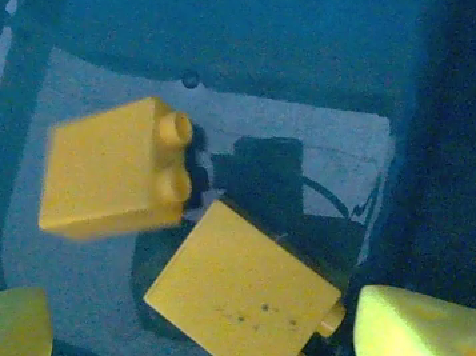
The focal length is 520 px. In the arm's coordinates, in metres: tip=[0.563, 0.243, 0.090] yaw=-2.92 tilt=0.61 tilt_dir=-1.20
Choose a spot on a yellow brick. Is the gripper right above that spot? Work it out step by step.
Yellow brick: at (232, 287)
Spot straight below the gripper: (216, 280)
Offset right in the picture ≈ 0.004 m
Offset up in the picture ≈ -0.002 m
Picture right, in the arm's axes = (cos(yaw), sin(yaw)) = (cos(-2.92), sin(-2.92)) = (-0.976, -0.220)
Picture up, in the arm's axes = (-sin(yaw), cos(yaw)) = (0.220, -0.976)
Move = offset right · picture right + offset up · picture up = 0.004 · (-0.976, -0.220) + (-0.002) · (0.220, -0.976) = (-0.004, 0.001) m
Goal = tip + move = (0.563, 0.243) + (-0.004, 0.001) = (0.559, 0.244) m
Length of the move = √((-0.004)² + 0.001²) = 0.004 m
Lined up (within 0.02 m)? 0.004 < 0.02, so yes
